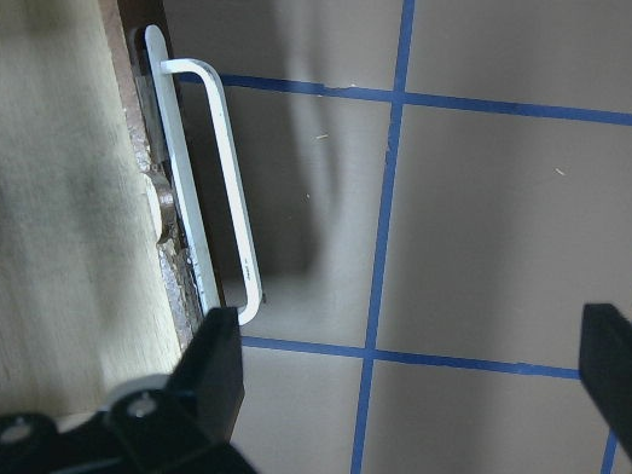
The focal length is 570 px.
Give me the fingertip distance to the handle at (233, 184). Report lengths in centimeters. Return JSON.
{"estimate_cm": 20.3}
